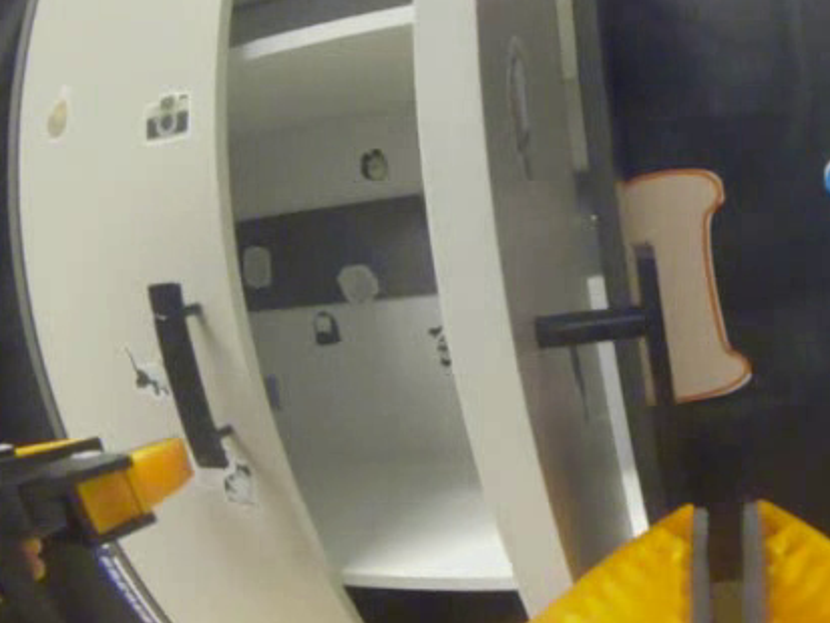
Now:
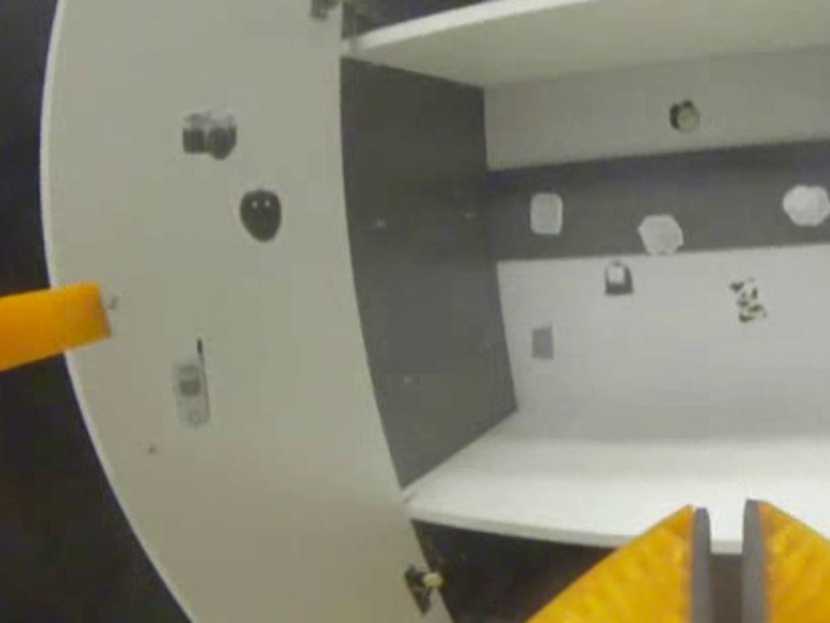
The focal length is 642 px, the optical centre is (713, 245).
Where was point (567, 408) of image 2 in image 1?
[304, 455]
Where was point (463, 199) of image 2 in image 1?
hidden
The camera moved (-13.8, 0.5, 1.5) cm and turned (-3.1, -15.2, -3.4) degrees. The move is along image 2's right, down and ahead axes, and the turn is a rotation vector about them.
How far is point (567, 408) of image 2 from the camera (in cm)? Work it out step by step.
Match in image 1: (304, 455)
Lens distortion: too large to triangulate
Depth by eye ≈ 65.4 cm
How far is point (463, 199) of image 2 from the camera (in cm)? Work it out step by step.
Match in image 1: hidden, so can't triangulate
Depth by eye ≈ 57.3 cm
